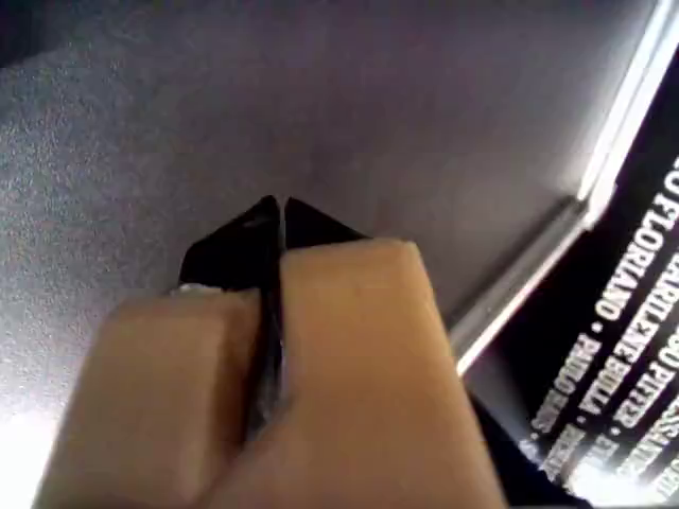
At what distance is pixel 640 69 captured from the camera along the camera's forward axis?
44.2 cm

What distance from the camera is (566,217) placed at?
519 millimetres

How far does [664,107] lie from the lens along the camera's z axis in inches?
20.55

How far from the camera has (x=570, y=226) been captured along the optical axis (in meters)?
0.518

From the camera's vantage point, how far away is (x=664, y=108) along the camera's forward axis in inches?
20.58
